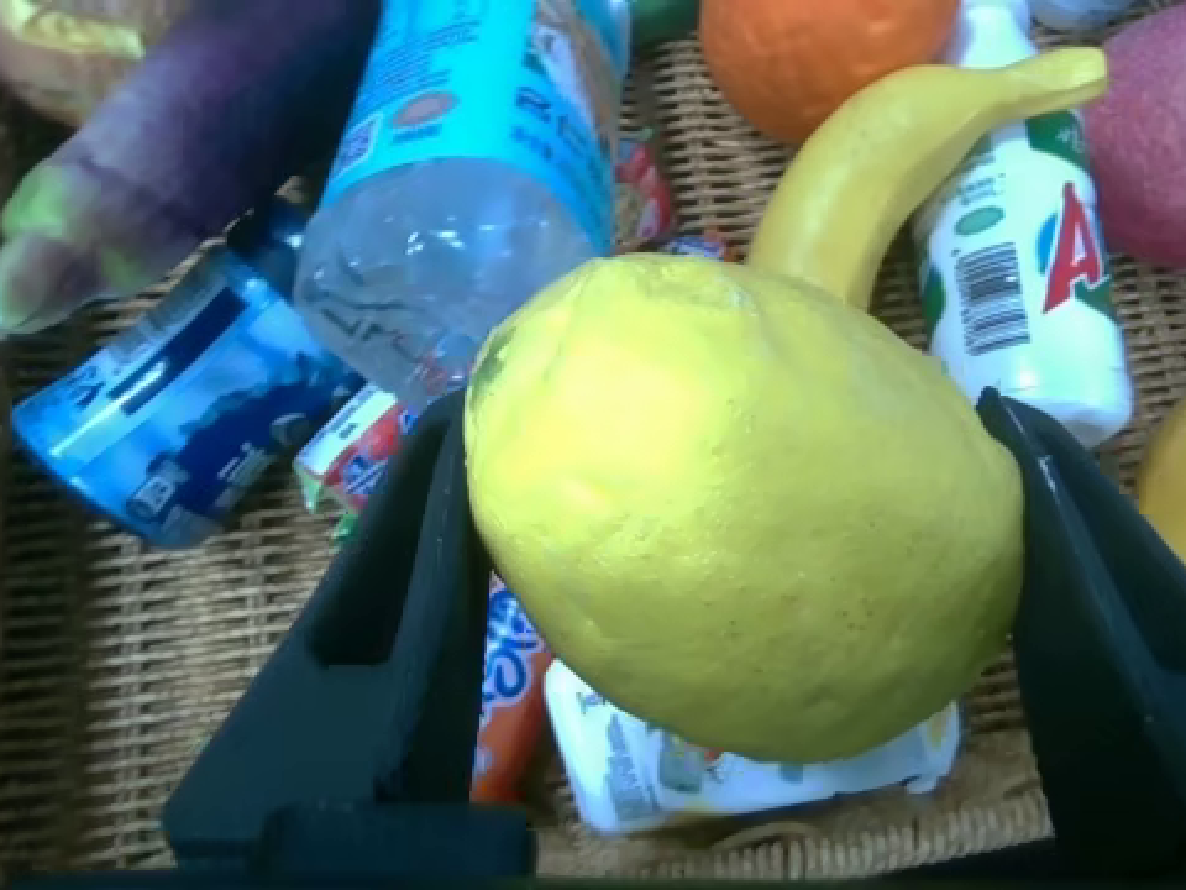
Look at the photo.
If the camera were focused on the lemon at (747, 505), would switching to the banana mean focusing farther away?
yes
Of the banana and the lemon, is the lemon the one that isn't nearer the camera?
no
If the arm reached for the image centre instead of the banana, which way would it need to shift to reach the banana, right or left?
right
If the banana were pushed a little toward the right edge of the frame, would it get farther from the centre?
yes
